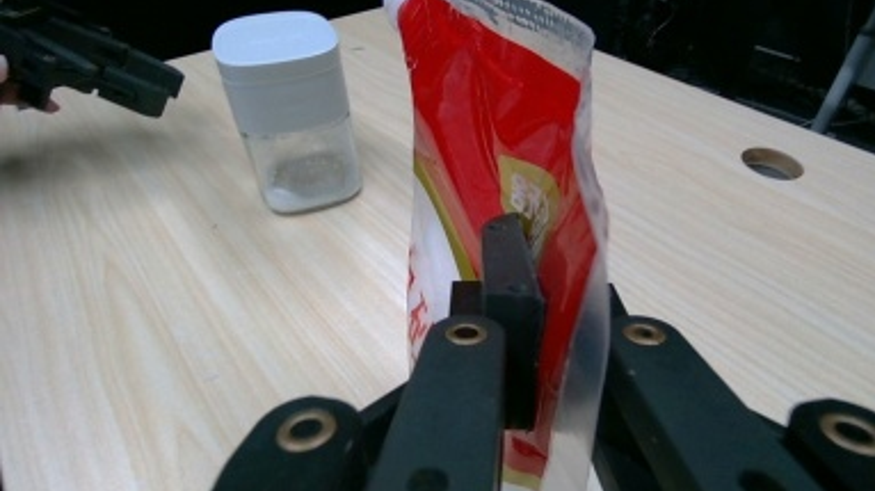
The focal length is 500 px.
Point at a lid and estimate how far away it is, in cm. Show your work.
Pixel: (270, 46)
Edge pixels: (213, 46), (336, 46)
Apparent span = 336 - 213 = 123 px
Actual span ≈ 7.5 cm
Depth = focal length · actual span / apparent span = 500 · 7.5 / 123 = 30.5 cm
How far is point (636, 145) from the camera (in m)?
0.440
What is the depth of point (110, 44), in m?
0.371
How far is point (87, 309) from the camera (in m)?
0.291
